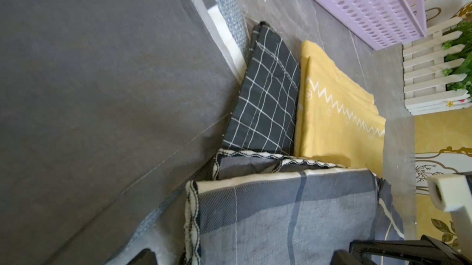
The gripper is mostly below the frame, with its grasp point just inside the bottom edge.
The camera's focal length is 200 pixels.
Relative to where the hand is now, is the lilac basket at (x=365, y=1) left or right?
Right
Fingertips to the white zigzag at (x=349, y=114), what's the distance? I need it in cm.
Around 25.0 centimeters
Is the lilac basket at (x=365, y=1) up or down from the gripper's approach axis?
Up
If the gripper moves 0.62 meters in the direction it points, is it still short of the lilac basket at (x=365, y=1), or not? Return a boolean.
False
